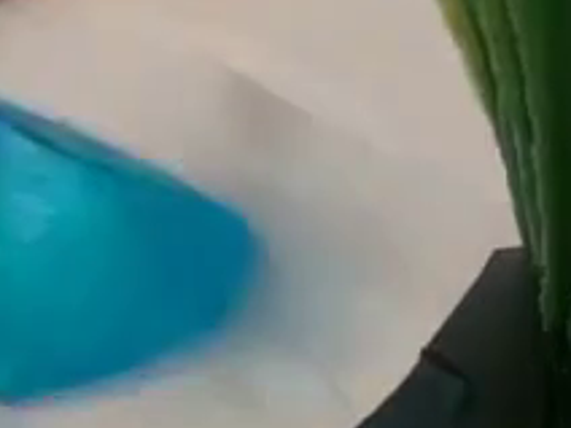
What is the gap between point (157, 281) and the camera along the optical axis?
0.25m

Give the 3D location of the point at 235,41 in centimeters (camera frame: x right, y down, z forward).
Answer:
(-1.7, -6.5, 33.6)

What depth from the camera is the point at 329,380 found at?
0.972ft

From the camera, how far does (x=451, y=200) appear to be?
0.28 meters

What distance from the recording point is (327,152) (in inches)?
12.14

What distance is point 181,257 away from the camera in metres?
0.25

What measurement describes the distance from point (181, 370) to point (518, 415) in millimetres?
271

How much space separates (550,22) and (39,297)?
0.587ft

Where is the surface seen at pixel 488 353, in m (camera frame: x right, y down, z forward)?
(0.017, 0.012, 0.074)

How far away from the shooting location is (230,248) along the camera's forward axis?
0.28 m

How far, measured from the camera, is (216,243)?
0.882 feet

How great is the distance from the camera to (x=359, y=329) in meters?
0.29

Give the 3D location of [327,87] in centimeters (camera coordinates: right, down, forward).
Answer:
(1.6, -4.5, 31.2)

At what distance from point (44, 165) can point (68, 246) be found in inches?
1.04

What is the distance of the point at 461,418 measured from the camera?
0.06 meters

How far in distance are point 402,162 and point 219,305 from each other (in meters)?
0.07
